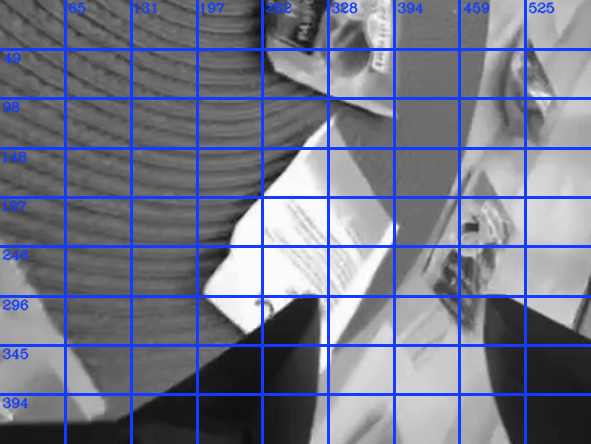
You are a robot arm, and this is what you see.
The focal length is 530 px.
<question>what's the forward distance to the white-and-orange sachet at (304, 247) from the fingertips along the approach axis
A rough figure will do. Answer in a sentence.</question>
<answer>Along where the gripper points, the separation between its tips and the white-and-orange sachet at (304, 247) is 8 cm.</answer>
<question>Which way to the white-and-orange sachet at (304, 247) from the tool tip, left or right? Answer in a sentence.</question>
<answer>The white-and-orange sachet at (304, 247) lies to the gripper's left.</answer>
